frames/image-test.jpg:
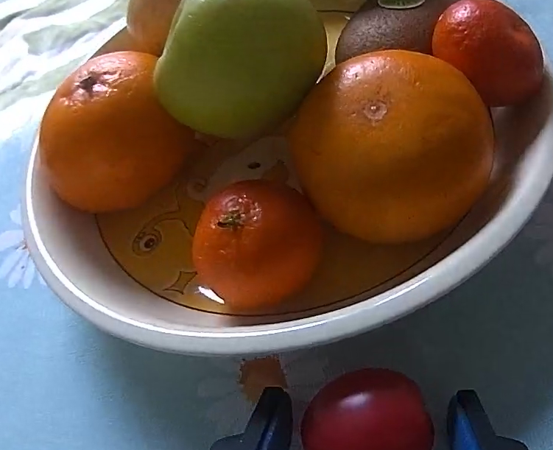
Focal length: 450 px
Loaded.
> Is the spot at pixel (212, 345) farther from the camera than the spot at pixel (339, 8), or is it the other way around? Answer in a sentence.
Checking the spot at pixel (212, 345) against the spot at pixel (339, 8), the farther from the camera turns out to be the spot at pixel (339, 8).
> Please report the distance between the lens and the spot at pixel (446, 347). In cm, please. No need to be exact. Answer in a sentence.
The spot at pixel (446, 347) appears at a camera distance of 12 centimetres.
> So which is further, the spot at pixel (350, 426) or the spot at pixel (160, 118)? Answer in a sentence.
Between the spot at pixel (350, 426) and the spot at pixel (160, 118), the greater distance from the camera belongs to the spot at pixel (160, 118).
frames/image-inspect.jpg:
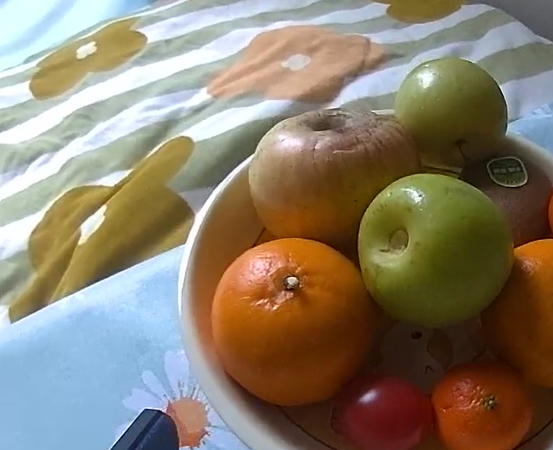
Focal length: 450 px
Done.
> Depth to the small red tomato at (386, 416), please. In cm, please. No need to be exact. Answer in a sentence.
The camera sees the small red tomato at (386, 416) at a depth of 14 centimetres.
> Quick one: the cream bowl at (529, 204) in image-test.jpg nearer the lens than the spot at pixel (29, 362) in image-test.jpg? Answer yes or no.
yes
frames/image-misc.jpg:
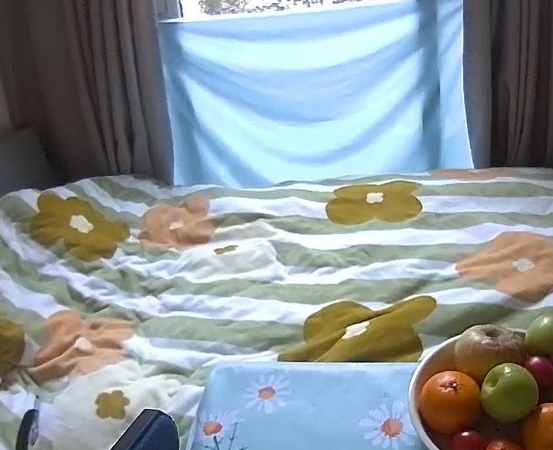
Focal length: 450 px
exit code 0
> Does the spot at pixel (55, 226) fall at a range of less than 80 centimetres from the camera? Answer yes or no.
no
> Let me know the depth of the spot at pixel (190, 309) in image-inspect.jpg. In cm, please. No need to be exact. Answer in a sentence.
From the lens, the spot at pixel (190, 309) in image-inspect.jpg is about 17 centimetres away.
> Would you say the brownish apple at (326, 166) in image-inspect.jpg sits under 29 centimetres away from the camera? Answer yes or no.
yes
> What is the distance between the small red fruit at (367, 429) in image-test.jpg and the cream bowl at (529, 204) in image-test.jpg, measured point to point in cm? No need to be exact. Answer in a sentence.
The distance of the small red fruit at (367, 429) in image-test.jpg from the cream bowl at (529, 204) in image-test.jpg is about 7 centimetres.
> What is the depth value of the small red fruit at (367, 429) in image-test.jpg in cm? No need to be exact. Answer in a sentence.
From where the picture was taken, the small red fruit at (367, 429) in image-test.jpg is about 9 centimetres away.
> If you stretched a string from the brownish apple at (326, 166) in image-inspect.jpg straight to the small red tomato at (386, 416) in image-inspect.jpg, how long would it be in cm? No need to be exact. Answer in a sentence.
The actual distance between the brownish apple at (326, 166) in image-inspect.jpg and the small red tomato at (386, 416) in image-inspect.jpg is close to 9 centimetres.
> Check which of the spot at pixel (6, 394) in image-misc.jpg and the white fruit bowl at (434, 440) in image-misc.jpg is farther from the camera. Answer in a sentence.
Measured from the camera, the farther of the spot at pixel (6, 394) in image-misc.jpg and the white fruit bowl at (434, 440) in image-misc.jpg is the spot at pixel (6, 394) in image-misc.jpg.
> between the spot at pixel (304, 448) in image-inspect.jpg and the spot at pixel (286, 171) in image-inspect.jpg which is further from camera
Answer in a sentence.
Checking the spot at pixel (304, 448) in image-inspect.jpg against the spot at pixel (286, 171) in image-inspect.jpg, the farther from the camera turns out to be the spot at pixel (286, 171) in image-inspect.jpg.
